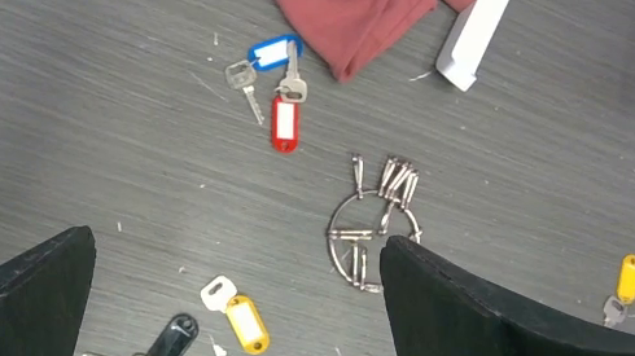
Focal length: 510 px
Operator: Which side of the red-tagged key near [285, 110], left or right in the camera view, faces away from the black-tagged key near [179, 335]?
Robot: right
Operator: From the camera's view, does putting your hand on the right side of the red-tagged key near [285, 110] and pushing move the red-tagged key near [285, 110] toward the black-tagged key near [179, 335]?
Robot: yes
